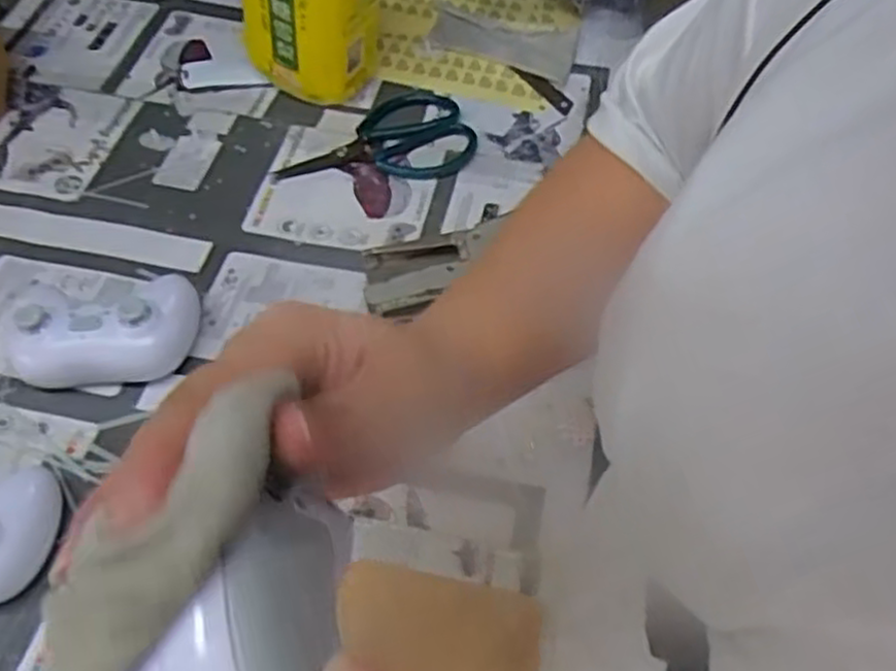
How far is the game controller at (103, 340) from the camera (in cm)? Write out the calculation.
Endpoints: (6, 342), (200, 323)
Actual size: about 12.3 cm
Size in the image = sqrt((200 - 6)^2 + (342 - 323)^2) = 195 px
Focal length: about 770 px
Depth = focal length * actual size / size in the image = 770 * 12.3 / 195 = 48.6 cm
